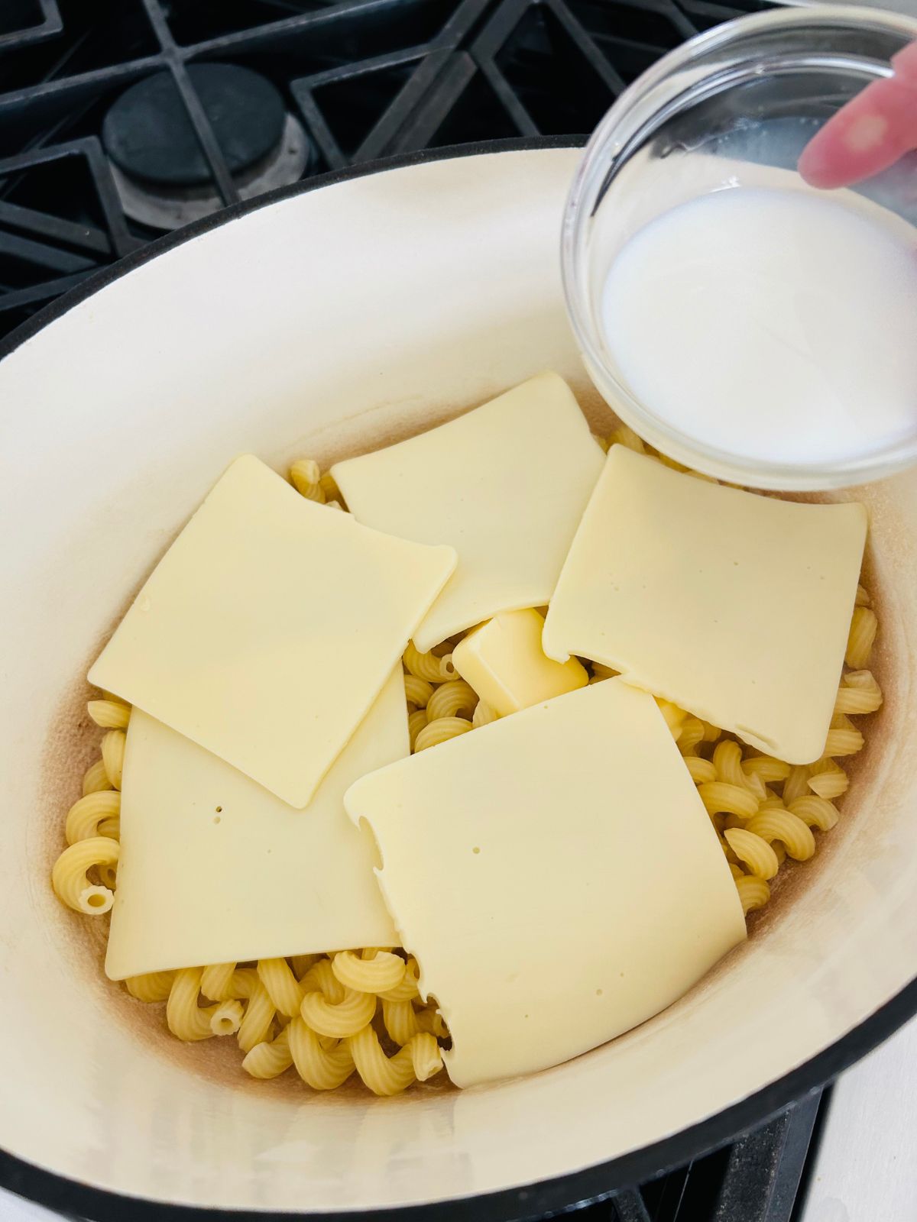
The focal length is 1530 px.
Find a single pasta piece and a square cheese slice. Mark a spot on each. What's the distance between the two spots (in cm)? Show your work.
Single pasta piece: at (189, 1007), depth ≈ 37.9 cm
Square cheese slice: at (550, 877), depth ≈ 37.6 cm
Offset in the image plane ≈ 9.5 cm
Depth offset = 37.9 - 37.6 = 0.3 cm
Total distance = √(offset in the image plane² + depth offset²) = √(9.5² + 0.3²) = 9.5 cm
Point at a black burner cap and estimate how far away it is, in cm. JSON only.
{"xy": [170, 127], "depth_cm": 45.5}
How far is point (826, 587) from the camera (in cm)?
40.6
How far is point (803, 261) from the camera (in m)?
0.37
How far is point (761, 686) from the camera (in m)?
0.40
